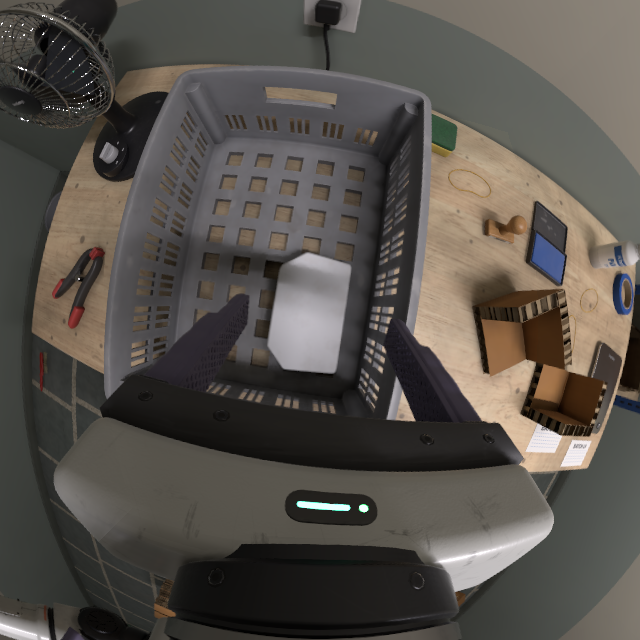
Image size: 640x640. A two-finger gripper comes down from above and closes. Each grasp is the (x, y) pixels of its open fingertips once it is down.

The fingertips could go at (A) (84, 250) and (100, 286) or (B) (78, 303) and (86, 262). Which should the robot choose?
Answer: A

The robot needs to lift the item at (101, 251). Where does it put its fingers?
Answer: [[65, 274], [90, 295]]

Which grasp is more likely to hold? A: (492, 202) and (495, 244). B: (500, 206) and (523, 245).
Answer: B

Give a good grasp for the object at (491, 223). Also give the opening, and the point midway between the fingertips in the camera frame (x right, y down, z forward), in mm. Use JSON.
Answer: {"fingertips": [[508, 214], [515, 240]], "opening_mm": 43, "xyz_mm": [314, -152, 361]}

